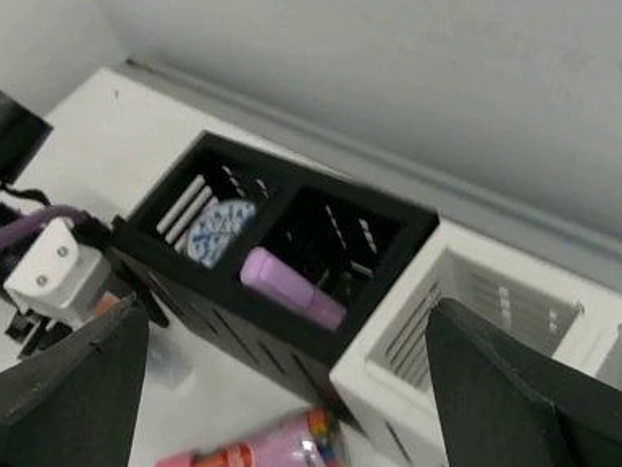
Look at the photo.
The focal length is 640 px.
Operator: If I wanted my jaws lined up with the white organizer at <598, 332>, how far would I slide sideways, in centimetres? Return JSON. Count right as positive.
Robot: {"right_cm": 13.8}
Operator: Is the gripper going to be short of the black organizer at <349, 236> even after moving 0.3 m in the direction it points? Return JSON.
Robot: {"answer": false}
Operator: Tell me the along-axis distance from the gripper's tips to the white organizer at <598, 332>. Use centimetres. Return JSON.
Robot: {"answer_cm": 6.5}
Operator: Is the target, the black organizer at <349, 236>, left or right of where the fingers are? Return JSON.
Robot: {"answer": "right"}
